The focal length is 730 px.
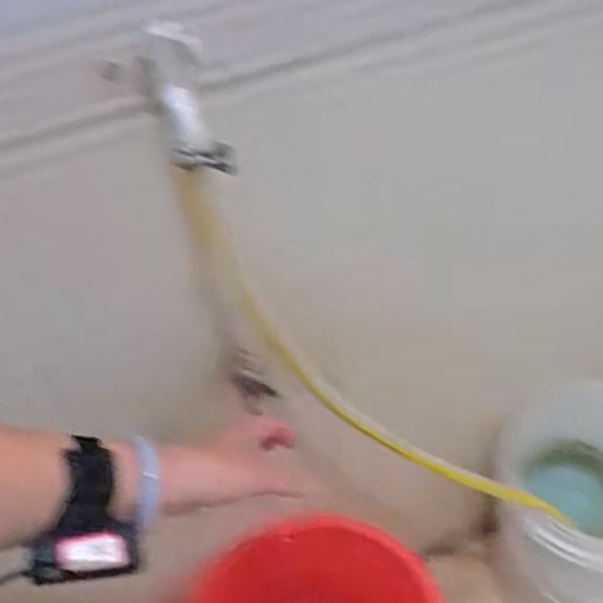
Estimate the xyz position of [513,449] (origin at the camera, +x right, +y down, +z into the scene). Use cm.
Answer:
(40.9, 28.5, 136.8)

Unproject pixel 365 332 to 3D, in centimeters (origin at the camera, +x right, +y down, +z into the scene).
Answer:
(12.0, 5.9, 135.5)

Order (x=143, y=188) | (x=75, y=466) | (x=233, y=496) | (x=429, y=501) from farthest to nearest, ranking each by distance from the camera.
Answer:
(x=429, y=501)
(x=143, y=188)
(x=233, y=496)
(x=75, y=466)

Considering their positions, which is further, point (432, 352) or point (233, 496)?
point (432, 352)

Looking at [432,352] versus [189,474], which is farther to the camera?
[432,352]

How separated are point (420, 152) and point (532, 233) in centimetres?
24.4

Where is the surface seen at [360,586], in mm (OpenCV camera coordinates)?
(82, 394, 977)

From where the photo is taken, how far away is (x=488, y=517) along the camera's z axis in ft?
4.07

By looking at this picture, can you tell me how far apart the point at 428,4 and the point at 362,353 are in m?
0.79

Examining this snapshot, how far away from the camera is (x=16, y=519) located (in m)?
0.46

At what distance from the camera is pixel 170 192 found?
642 mm

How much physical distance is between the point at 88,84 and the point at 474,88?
34.0 centimetres

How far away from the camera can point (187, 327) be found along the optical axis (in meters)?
0.75

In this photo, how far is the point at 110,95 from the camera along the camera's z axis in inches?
23.18

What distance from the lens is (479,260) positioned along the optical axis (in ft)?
3.51

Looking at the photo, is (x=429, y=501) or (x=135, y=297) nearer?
(x=135, y=297)

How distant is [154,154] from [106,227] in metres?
0.09

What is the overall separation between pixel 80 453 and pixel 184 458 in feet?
0.26

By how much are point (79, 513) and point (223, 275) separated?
1.005 feet

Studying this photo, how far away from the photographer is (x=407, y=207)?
922mm

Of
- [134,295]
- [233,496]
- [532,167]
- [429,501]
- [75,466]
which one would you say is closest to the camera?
[75,466]

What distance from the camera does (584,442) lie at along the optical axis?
1.29 metres

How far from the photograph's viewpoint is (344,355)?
1.38m
